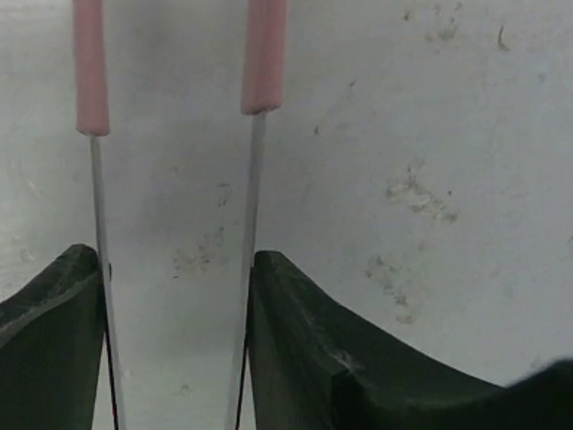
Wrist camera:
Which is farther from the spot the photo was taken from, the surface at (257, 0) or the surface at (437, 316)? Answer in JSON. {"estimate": "surface at (437, 316)"}
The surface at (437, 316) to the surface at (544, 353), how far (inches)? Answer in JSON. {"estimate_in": 1.8}
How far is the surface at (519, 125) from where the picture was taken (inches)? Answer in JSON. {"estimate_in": 8.6}
